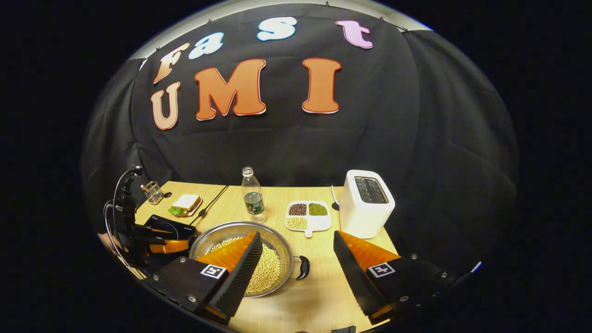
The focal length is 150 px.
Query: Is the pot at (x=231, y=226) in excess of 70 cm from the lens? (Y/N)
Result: N.
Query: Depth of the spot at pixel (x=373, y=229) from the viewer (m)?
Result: About 0.335 m.
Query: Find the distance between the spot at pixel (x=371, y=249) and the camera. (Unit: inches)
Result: About 3.7 in.
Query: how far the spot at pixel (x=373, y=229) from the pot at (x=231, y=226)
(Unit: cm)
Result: About 38.8 cm.
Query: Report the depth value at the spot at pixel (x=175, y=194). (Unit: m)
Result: About 0.531 m.
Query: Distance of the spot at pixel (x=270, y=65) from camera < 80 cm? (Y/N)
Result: Y.
